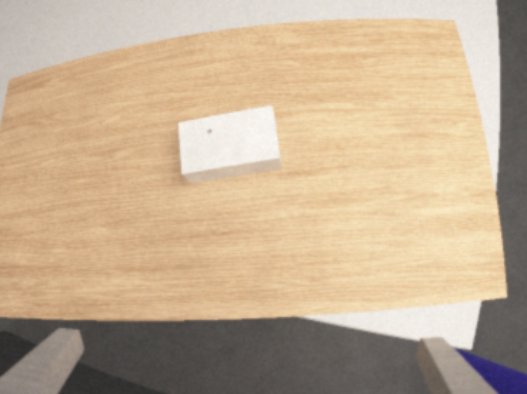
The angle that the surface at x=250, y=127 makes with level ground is 0 deg.
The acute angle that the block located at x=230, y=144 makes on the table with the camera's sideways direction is 7 deg.
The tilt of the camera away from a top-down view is 15 deg.
